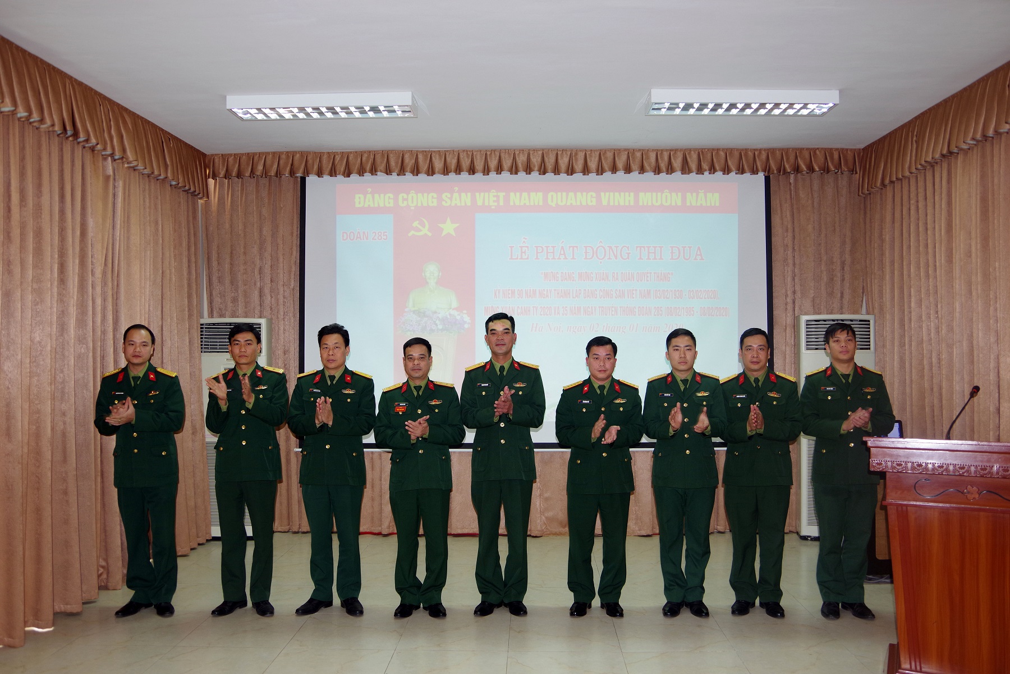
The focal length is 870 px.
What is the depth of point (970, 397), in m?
4.080
